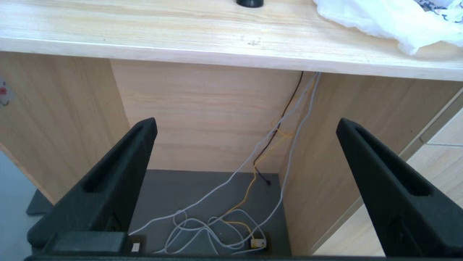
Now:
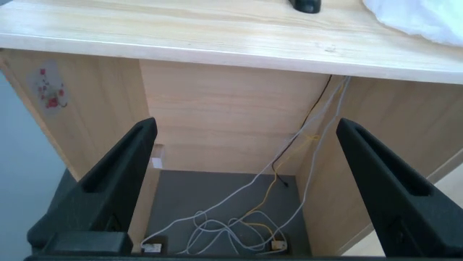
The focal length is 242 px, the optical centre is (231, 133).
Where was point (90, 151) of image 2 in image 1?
[46, 150]
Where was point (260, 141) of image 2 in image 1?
[239, 139]
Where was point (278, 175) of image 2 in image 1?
[259, 174]
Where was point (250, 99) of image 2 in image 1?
[224, 97]
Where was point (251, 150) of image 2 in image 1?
[230, 148]
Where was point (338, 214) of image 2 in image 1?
[312, 210]
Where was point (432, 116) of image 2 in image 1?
[387, 110]
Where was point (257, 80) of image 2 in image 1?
[229, 77]
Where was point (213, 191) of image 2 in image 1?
[194, 189]
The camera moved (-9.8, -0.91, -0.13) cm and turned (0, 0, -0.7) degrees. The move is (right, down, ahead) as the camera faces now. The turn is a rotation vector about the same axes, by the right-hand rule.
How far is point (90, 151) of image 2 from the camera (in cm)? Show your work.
Same point in image 1: (46, 150)
Lens distortion: small
With the camera's turn undone = (46, 150) rotated by (0, 0, 0.7) degrees = (46, 148)
Parallax in x = 46 − 90 = -44 px
Pixels from centre = 46 − 231 = -185 px
Depth = (focal length × move right − pixels from centre × move ahead) ÷ parallax = (242 × (-9.8) − (-185) × (-0.13)) ÷ (-44) = (-2371.6 − 24.05) ÷ (-44) = -2395.65 ÷ (-44) = 54.4 cm
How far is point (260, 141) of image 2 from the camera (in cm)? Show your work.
Same point in image 1: (239, 139)
Lens distortion: small
With the camera's turn undone = (239, 139) rotated by (0, 0, 0.7) degrees = (239, 139)
Parallax in x = 239 − 260 = -21 px
Pixels from centre = 239 − 231 = 8 px
Depth = (focal length × move right − pixels from centre × move ahead) ÷ parallax = (242 × (-9.8) − 8 × (-0.13)) ÷ (-21) = (-2371.6 − (-1.04)) ÷ (-21) = -2370.56 ÷ (-21) = 112.9 cm
